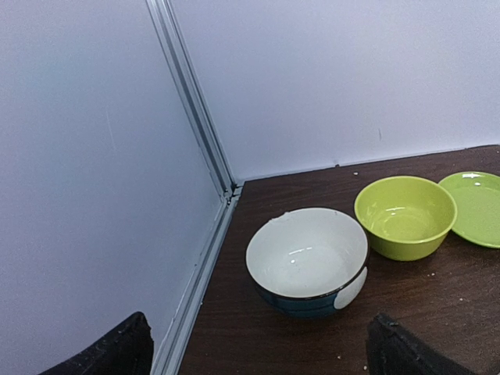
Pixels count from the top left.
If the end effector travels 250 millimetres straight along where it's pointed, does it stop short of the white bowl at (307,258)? No.
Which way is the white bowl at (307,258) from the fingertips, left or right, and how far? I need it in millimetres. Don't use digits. Fifty-one millimetres right.
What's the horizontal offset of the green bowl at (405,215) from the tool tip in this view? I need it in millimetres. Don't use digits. One hundred seventy-seven millimetres right.
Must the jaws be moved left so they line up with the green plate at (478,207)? No.
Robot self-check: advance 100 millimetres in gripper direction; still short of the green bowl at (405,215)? Yes.
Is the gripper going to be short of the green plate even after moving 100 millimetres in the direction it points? Yes.
